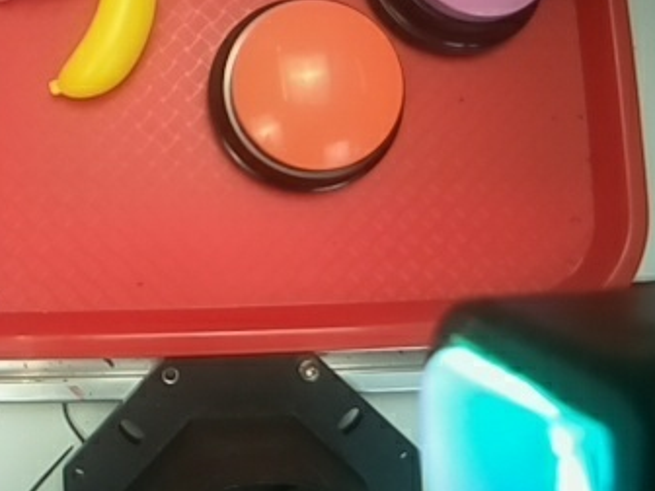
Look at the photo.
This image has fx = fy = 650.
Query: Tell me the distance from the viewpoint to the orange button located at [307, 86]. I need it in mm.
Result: approx. 261 mm
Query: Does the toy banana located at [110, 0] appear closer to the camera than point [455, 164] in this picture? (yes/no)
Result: yes
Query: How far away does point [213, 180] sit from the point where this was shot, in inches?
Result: approx. 11.3 in
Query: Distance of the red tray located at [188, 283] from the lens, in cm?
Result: approx. 28.6 cm
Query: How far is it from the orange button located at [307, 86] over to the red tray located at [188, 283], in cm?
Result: approx. 10.1 cm
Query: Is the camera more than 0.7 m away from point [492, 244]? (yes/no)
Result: no
